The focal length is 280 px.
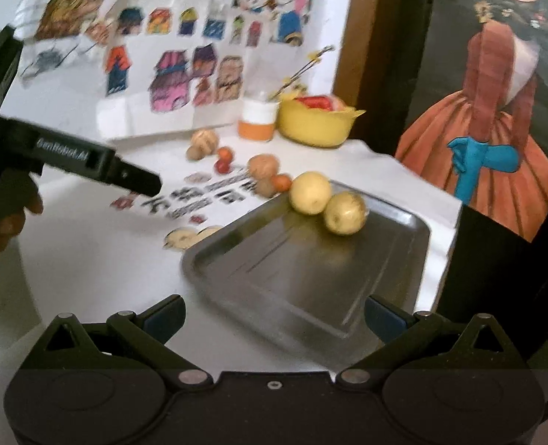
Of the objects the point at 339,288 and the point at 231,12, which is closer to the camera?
the point at 339,288

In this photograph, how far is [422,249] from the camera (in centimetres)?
30.6

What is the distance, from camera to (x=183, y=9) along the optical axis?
1.107 ft

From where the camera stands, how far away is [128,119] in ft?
1.25

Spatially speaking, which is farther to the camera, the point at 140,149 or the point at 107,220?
the point at 140,149

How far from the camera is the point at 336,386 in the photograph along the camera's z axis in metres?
0.05

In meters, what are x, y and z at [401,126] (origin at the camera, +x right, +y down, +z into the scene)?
(0.417, -0.317, 0.802)

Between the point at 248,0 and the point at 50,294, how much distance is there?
0.58 m

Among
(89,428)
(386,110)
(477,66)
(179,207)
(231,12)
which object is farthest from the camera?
(386,110)

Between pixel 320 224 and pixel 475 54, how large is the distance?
775 mm

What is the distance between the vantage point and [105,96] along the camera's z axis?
33.7cm

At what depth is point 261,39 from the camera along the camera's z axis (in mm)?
506

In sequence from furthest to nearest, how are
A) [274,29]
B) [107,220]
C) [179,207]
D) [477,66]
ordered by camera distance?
[477,66], [274,29], [179,207], [107,220]

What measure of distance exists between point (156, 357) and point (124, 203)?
30.5cm

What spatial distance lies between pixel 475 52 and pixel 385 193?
618mm

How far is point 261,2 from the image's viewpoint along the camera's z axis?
447mm

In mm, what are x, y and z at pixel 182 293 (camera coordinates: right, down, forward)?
(-77, 59, 219)

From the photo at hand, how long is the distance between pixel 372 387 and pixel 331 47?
62.0 centimetres

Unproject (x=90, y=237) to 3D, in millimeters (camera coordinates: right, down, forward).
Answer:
(-197, 15, 251)

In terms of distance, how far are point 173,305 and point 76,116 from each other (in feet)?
1.24

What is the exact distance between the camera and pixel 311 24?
0.59m

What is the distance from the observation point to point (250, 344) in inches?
7.51
